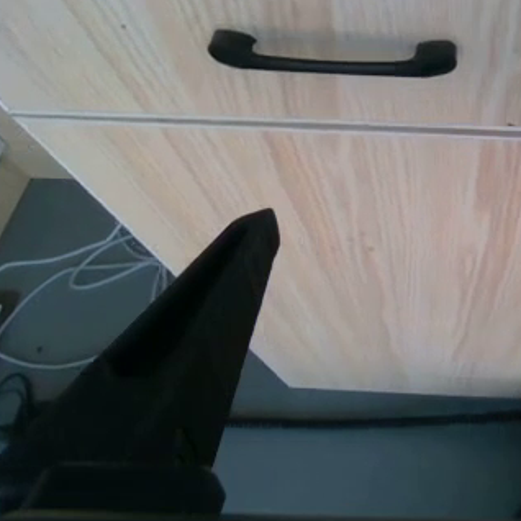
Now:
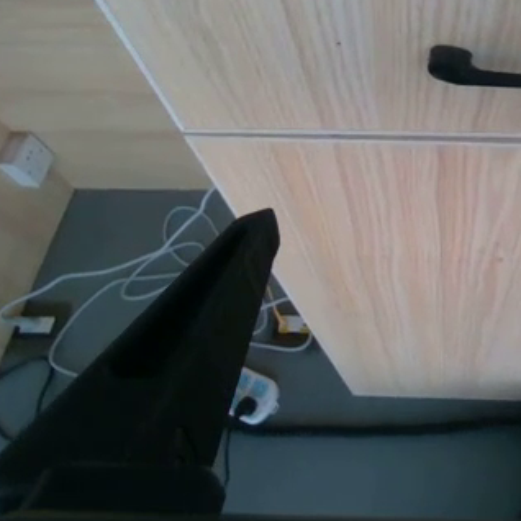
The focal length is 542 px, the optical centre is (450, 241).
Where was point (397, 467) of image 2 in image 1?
[330, 459]
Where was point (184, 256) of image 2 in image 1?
[133, 247]
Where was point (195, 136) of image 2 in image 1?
[24, 118]
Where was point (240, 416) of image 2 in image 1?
hidden
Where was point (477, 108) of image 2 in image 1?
[283, 94]
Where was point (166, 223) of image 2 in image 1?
hidden
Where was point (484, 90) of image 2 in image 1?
[281, 76]
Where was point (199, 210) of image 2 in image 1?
hidden
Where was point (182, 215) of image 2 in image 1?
hidden
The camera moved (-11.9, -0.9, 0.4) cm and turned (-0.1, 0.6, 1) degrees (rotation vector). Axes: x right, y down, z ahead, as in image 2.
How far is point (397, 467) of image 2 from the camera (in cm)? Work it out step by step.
In image 1: (330, 459)
Lens distortion: small
Corrected for the turn = (330, 459) rotated by (0.1, -0.6, -1) degrees = (328, 461)
Parallax in x = 328 - 397 = -69 px
Pixels from centre = 328 - 450 = -122 px
Depth = (focal length * move right - pixels from centre * move ahead) / parallax = (542 * (-11.9) - (-122) * 0.4) / (-69) = (-6449.8 - (-48.8)) / (-69) = -6401 / (-69) = 92.8 cm
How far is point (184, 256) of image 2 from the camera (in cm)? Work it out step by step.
In image 1: (133, 247)
Lens distortion: small
Corrected for the turn = (133, 247) rotated by (0.1, -0.6, -1) degrees = (125, 252)
Parallax in x = 125 - 184 = -59 px
Pixels from centre = 125 - 450 = -325 px
Depth = (focal length * move right - pixels from centre * move ahead) / parallax = (542 * (-11.9) - (-325) * 0.4) / (-59) = (-6449.8 - (-130)) / (-59) = -6319.8 / (-59) = 107.1 cm
